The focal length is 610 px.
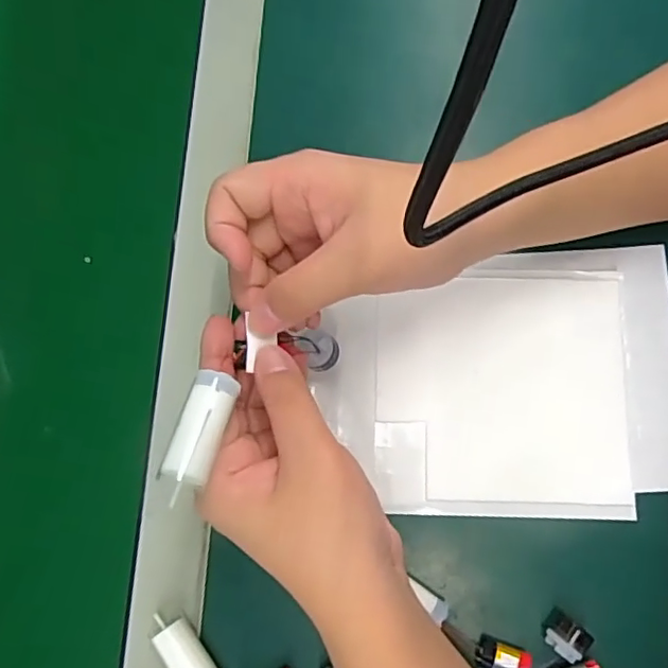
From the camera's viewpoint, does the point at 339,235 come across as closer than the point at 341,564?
No

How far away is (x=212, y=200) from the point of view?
0.292 metres

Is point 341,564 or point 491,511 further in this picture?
point 491,511

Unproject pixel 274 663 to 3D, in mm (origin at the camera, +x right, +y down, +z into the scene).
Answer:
(-33, 185, 332)

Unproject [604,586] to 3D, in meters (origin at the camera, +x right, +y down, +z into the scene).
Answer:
(0.155, 0.144, 0.331)

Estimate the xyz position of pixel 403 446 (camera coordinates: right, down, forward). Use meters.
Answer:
(0.041, 0.067, 0.355)

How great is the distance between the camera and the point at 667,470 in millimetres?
340

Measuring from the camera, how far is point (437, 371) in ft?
1.199

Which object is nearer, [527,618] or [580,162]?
[580,162]

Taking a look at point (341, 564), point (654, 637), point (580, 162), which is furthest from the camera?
point (654, 637)

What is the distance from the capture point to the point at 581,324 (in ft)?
1.210

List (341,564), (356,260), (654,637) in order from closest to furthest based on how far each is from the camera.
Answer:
1. (341,564)
2. (356,260)
3. (654,637)

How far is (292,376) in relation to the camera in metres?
0.285

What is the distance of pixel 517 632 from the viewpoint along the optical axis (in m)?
0.326

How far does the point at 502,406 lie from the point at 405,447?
64 mm

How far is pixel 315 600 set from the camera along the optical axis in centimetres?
25.5

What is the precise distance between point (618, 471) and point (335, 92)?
1.034 feet

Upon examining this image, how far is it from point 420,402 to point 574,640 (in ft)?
0.502

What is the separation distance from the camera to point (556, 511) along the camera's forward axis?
1.115ft

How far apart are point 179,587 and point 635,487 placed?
27.1 centimetres

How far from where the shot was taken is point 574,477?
0.346m

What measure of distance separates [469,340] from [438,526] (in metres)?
0.112

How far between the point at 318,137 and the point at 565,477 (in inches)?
10.95
